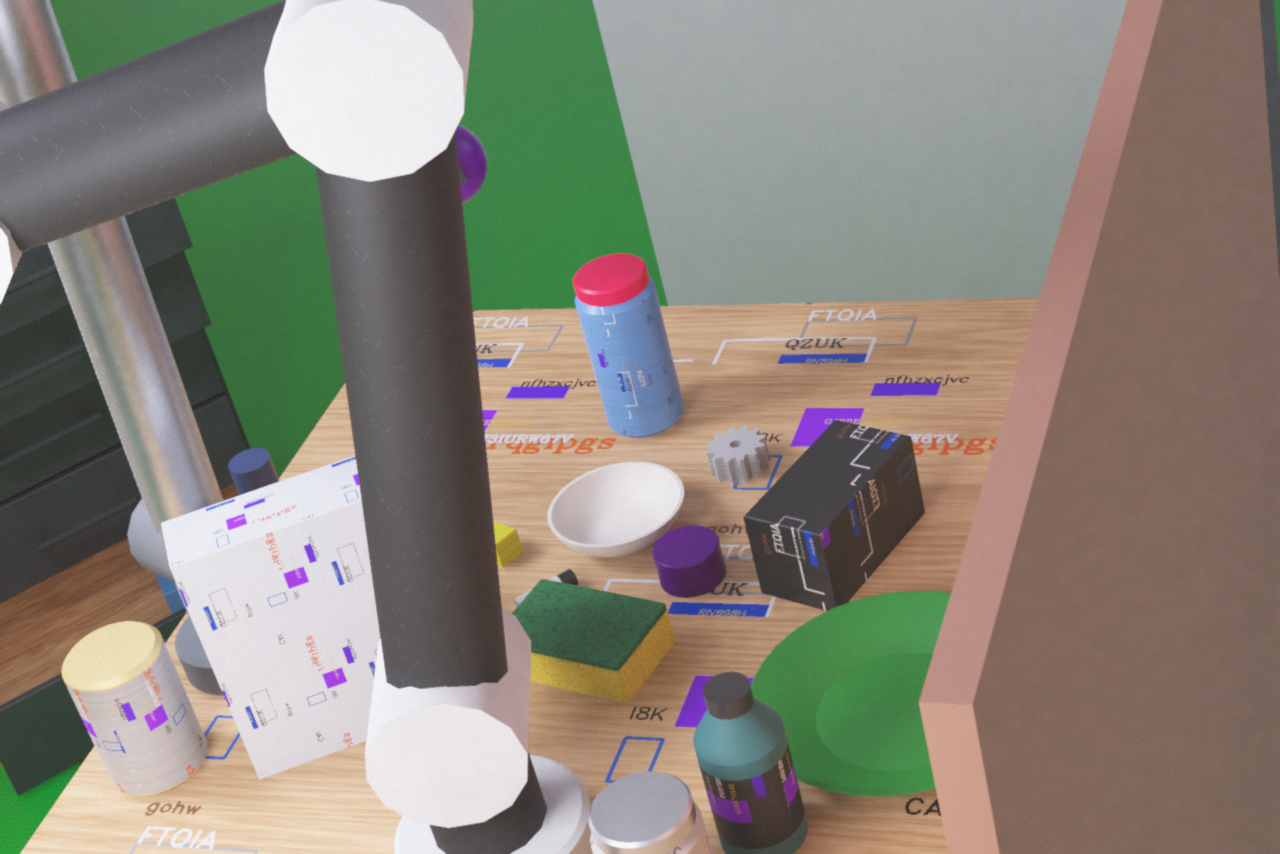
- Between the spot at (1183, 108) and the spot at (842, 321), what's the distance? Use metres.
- About 0.7 m
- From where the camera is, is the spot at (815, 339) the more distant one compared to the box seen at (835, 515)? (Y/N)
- Y
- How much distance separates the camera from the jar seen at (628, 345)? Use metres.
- About 1.8 m
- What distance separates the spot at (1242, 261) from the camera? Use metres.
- About 1.6 m
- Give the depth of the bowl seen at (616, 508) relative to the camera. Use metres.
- About 1.8 m
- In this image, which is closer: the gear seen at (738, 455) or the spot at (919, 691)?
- The spot at (919, 691)
